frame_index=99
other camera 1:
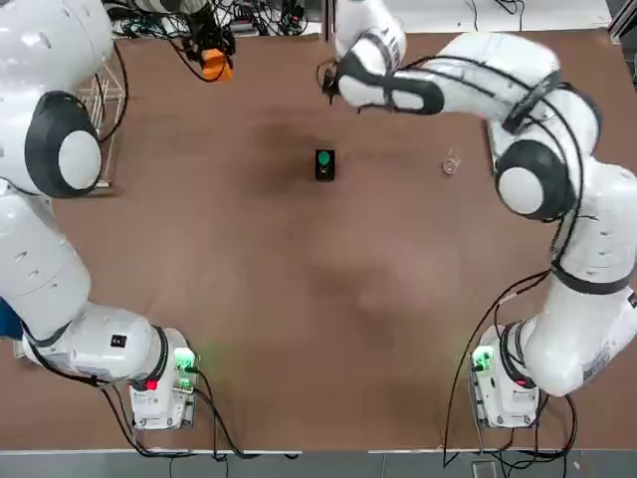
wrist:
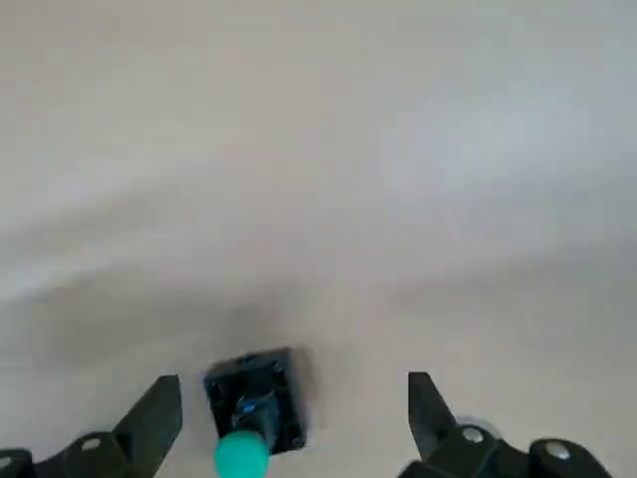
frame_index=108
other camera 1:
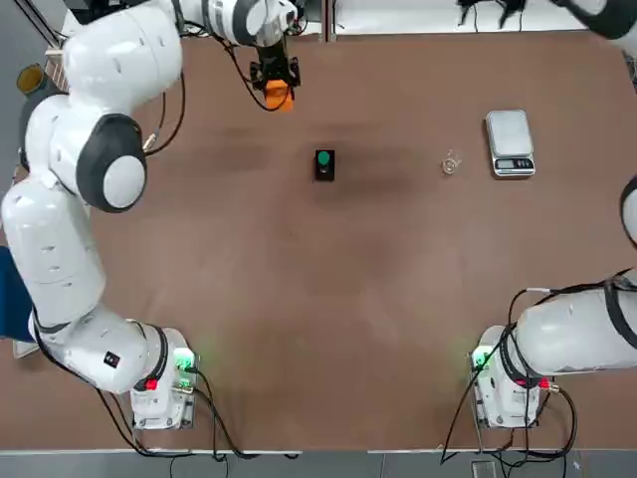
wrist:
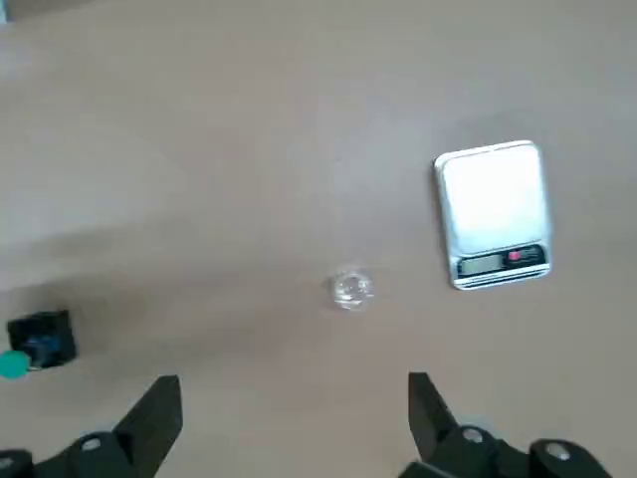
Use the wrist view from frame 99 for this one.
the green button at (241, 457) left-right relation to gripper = left
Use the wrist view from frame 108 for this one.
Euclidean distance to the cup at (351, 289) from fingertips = 17.0 in
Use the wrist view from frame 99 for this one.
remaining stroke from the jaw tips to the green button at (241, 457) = 4.2 in
